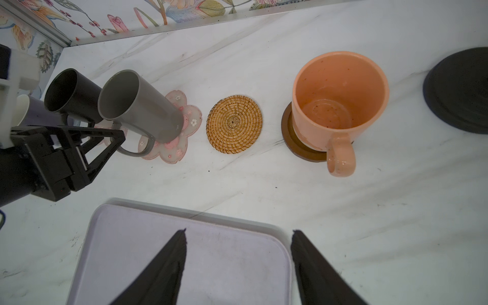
distance from fingertips to the brown disc near (234,121)? Reply in plain English. It's 0.236 m.
distance from fingertips to the peach mug near (341,90)? Reply in plain English. It's 0.228 m.
distance from fingertips to the grey mug near (133,105)? Reply in plain English. It's 0.229 m.
